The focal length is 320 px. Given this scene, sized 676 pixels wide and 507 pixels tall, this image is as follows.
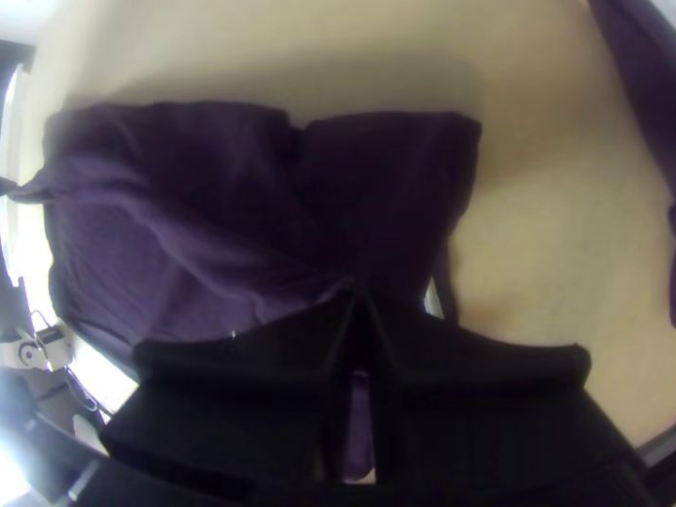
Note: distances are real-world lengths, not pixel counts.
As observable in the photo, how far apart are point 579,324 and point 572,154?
11.4 centimetres

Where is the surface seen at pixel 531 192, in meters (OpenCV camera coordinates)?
(0.117, -0.035, 0.167)

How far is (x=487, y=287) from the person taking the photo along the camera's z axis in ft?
0.616

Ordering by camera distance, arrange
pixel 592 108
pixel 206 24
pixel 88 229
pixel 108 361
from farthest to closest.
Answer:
pixel 108 361
pixel 88 229
pixel 206 24
pixel 592 108

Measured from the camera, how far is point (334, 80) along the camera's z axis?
191 millimetres

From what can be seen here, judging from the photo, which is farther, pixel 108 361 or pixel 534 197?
pixel 108 361

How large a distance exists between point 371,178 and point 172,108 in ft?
0.633

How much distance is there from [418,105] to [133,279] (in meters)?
0.306

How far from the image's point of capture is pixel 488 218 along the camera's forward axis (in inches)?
7.05

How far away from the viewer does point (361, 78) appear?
18.5 centimetres

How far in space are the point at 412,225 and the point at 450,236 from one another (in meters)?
0.024

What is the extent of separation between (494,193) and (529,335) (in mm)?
99

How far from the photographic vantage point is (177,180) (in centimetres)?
24.0

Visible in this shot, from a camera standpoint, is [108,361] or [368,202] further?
[108,361]

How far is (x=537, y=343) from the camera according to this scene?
18.3 cm

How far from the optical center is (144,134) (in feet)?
0.798

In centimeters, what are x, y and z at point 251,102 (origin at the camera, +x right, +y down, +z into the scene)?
(-6.6, -10.9, 21.3)

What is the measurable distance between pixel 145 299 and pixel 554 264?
0.351 meters

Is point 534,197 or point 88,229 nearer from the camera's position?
point 534,197

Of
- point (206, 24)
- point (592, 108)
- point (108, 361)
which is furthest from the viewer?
point (108, 361)

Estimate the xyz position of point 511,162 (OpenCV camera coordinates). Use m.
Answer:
(0.103, -0.052, 0.167)

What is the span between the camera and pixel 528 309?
182 millimetres

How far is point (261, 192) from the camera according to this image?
0.718ft
